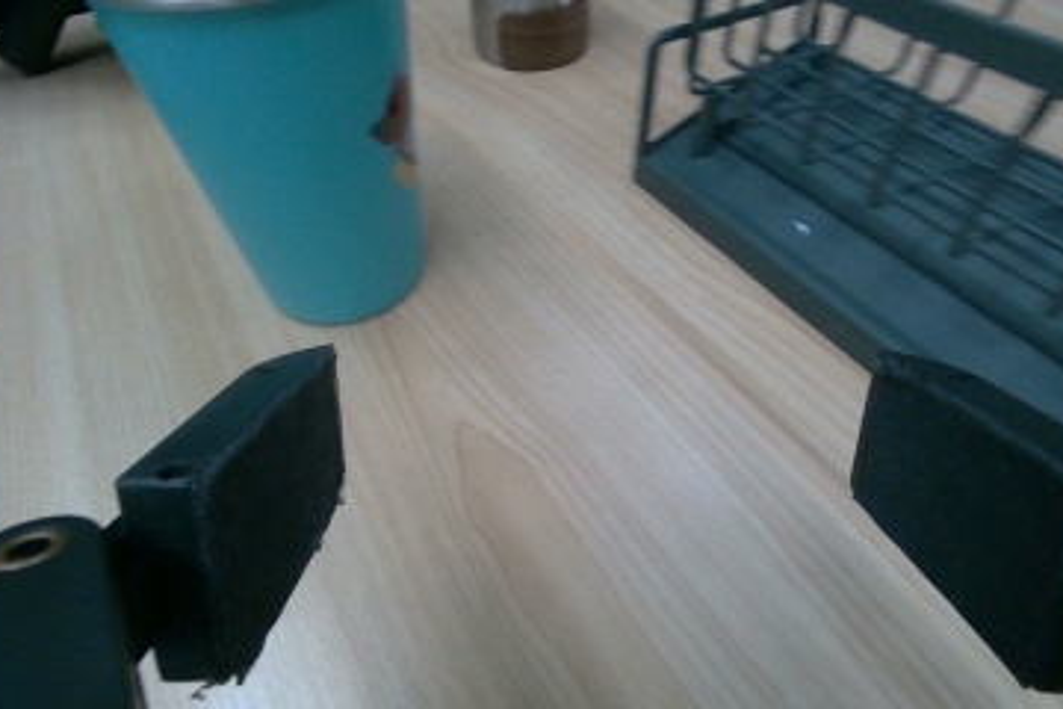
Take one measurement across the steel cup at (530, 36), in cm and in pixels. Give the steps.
True size ≈ 6.3 cm
Endpoints: (473, 36), (589, 36)
Size in pixels = 589 − 473 = 116 px
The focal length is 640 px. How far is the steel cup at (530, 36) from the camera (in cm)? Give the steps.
Distance from the camera = focal length × true size / size in pixels = 640 × 6.3 / 116 = 34.8 cm
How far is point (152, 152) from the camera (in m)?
0.306
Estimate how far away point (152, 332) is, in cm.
22.6
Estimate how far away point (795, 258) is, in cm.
22.1
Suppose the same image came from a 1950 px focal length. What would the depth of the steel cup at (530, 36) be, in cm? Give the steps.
Distance from the camera = focal length × true size / size in pixels = 1950 × 6.3 / 116 = 105.9 cm
